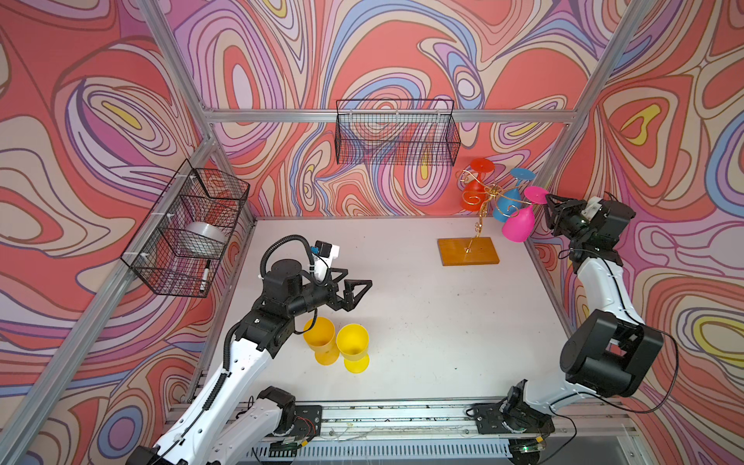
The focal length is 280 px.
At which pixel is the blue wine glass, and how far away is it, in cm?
(506, 201), 95.5 cm
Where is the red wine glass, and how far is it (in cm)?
(474, 193), 96.5 cm
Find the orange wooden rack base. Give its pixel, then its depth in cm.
(470, 250), 110.6 cm
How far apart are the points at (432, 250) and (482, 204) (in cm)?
26.8
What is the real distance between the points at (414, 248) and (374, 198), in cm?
27.8
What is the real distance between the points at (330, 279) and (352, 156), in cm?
59.2
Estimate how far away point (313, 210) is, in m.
1.247
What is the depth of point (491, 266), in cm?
108.0
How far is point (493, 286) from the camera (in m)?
1.026
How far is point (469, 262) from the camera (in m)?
1.085
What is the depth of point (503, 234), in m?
0.948
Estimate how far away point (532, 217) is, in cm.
87.9
